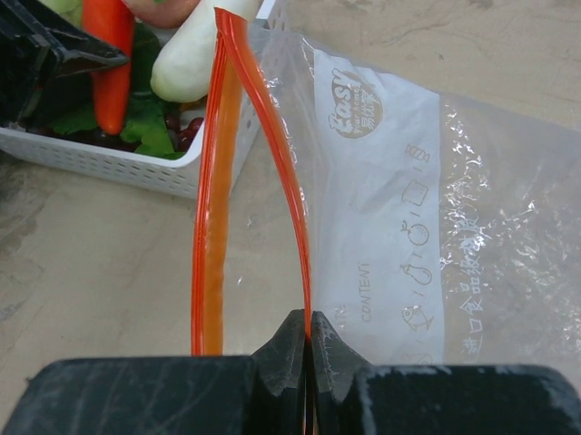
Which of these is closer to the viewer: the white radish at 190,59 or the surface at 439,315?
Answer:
surface at 439,315
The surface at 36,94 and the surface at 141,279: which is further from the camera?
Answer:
surface at 141,279
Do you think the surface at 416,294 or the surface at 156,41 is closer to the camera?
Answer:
surface at 416,294
